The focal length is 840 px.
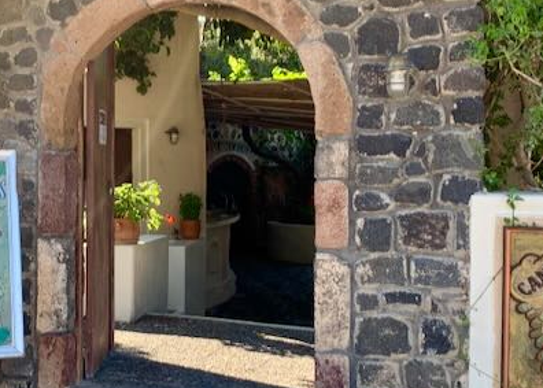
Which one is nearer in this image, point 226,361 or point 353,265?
point 353,265

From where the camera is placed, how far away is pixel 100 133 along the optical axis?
5610mm

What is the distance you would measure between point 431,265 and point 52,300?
2128 millimetres

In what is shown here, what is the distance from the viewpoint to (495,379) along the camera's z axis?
4.23 metres

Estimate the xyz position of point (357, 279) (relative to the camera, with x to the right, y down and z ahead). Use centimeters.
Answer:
(43, 43, 438)

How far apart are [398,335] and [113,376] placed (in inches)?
79.7

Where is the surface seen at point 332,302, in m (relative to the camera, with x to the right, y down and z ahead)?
(0.31, 0.55, 4.39)

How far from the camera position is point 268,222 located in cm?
1631

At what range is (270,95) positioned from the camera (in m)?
10.0

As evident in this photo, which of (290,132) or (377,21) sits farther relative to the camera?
(290,132)

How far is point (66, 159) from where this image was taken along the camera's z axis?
4.84 meters

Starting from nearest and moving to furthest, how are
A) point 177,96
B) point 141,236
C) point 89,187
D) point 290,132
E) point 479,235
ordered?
point 479,235 < point 89,187 < point 141,236 < point 177,96 < point 290,132

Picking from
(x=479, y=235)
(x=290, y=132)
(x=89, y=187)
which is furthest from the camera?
(x=290, y=132)

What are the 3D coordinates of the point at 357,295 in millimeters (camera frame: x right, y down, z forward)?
(430, 517, 4383)

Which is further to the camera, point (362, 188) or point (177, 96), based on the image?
point (177, 96)

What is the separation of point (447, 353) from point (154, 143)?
18.3ft

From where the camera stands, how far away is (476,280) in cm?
423

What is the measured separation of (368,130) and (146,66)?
520 cm

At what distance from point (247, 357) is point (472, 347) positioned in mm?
2382

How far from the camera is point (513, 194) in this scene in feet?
13.7

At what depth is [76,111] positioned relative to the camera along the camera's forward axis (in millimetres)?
4900

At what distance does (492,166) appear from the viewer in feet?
15.4

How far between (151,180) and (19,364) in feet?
14.8
